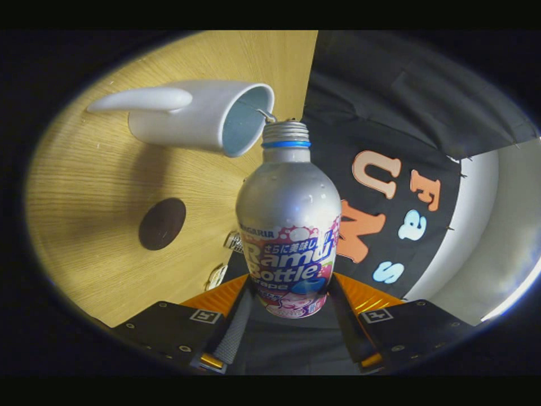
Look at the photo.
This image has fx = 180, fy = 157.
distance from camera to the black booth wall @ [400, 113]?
It's roughly 54.5 centimetres from the lens.
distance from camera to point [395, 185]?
It's roughly 69.3 centimetres from the lens.
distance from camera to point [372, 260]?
It's roughly 72.3 centimetres from the lens.
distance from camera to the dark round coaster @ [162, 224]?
It's roughly 22.2 centimetres from the lens.
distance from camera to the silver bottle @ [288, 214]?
It's roughly 8.3 centimetres from the lens.
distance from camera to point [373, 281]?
It's roughly 72.1 centimetres from the lens.
